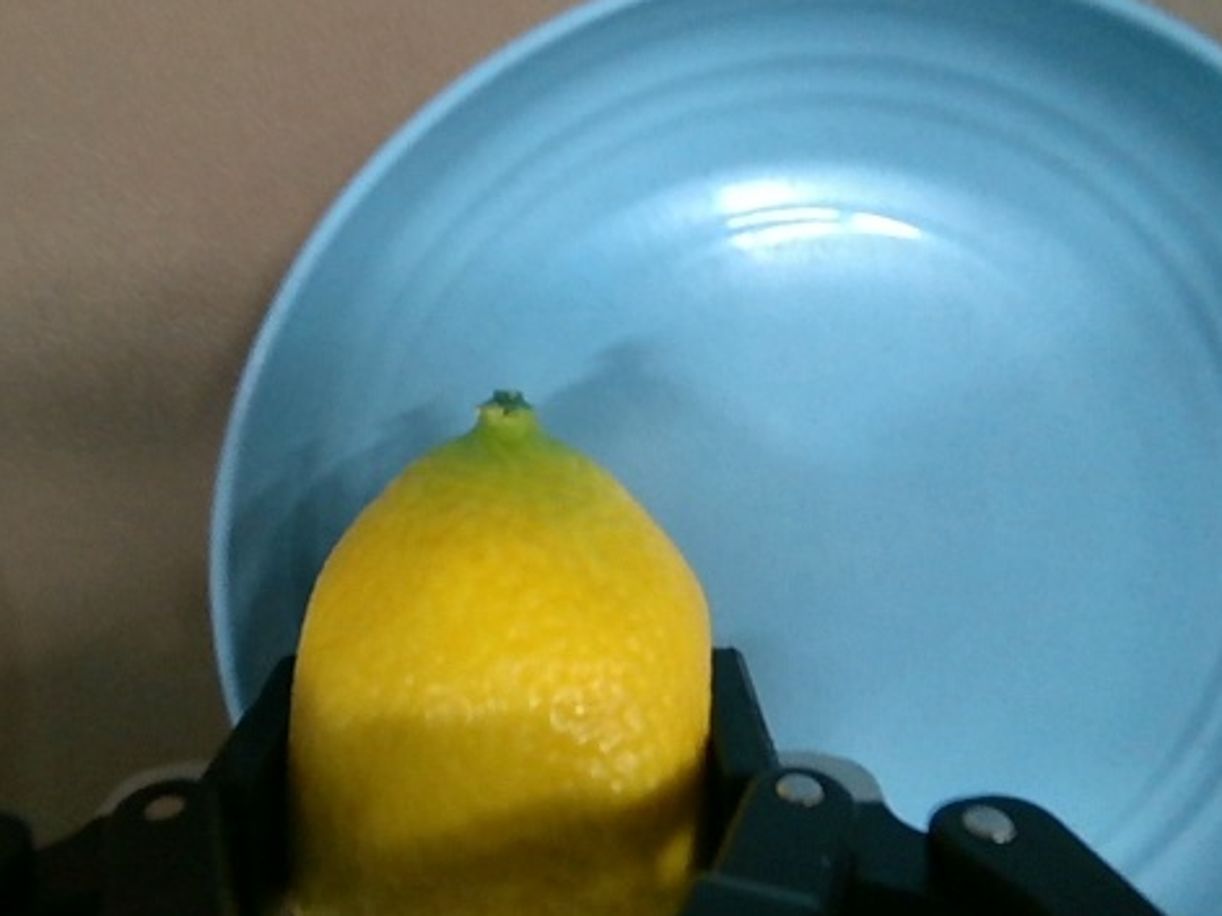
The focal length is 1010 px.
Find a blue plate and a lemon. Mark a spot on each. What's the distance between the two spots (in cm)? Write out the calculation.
Blue plate: at (961, 297), depth ≈ 16.4 cm
Lemon: at (499, 722), depth ≈ 10.9 cm
Difference in the image plane ≈ 8.6 cm
Depth difference = 16.4 - 10.9 = 5.5 cm
Distance = sqrt(difference in the image plane^2 + depth difference^2) = sqrt(8.6^2 + 5.5^2) = 10.2 cm
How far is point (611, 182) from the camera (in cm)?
16.0
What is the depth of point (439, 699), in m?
0.110
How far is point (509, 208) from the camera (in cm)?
15.9
